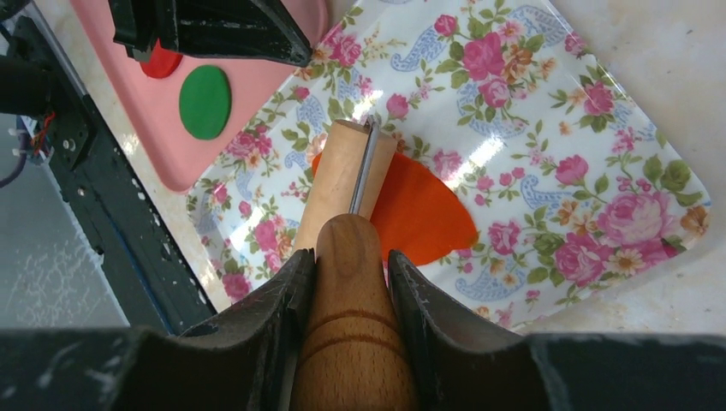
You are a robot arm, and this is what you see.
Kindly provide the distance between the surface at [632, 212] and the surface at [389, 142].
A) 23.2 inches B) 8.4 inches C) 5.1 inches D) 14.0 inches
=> C
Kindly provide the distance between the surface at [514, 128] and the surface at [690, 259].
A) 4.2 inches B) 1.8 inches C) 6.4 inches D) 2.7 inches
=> A
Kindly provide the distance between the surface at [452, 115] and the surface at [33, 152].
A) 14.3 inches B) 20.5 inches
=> B
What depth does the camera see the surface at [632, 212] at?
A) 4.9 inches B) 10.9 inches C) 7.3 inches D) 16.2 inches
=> C
